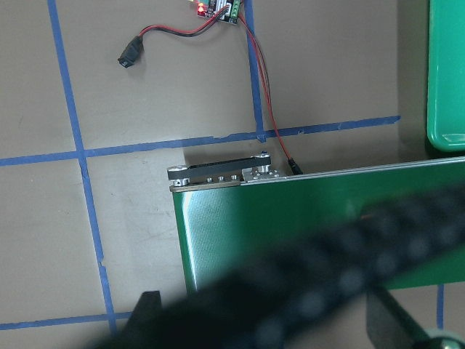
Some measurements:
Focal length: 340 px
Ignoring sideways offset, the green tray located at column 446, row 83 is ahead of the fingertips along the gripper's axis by 11.4 inches.
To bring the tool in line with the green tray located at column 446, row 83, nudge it right.
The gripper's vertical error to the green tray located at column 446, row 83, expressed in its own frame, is 5.7 inches up.
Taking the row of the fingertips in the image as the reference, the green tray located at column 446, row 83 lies above it.
